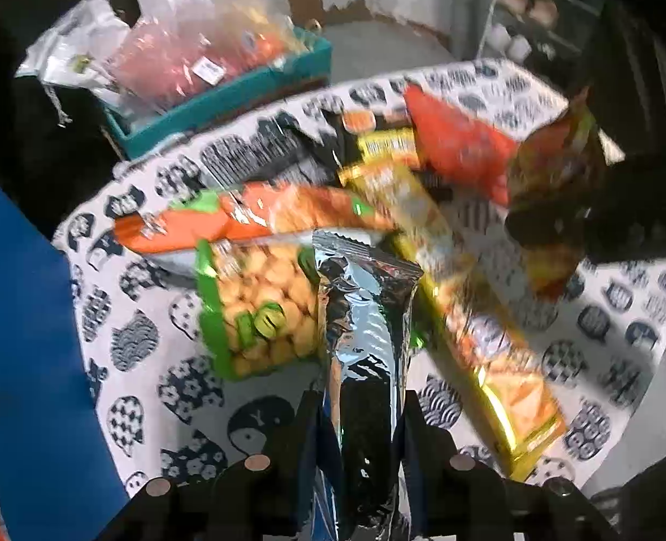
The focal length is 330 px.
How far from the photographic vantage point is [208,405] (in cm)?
17.4

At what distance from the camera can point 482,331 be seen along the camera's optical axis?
16.9 centimetres

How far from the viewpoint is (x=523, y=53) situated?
32.05 inches

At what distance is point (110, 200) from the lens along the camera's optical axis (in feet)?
0.820

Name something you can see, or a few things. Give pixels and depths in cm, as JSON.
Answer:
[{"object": "tablecloth", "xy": [152, 339], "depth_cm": 19.1}]

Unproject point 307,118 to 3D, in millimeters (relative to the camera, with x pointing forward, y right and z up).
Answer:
(306, -27, 151)

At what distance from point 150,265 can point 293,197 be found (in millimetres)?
122

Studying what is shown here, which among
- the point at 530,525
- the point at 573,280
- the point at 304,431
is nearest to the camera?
the point at 530,525

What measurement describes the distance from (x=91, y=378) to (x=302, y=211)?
18.6cm

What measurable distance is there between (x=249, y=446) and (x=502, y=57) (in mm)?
1312

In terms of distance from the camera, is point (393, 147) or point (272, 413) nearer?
point (272, 413)

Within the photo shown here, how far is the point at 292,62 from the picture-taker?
0.432m

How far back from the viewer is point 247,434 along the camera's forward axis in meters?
0.168

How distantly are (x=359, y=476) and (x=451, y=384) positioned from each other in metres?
0.117

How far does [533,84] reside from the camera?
36.2cm

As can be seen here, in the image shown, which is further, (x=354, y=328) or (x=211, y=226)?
(x=211, y=226)

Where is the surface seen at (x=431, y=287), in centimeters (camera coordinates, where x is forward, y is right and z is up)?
(18.1, 5.5, -0.9)

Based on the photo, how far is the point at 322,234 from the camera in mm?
130
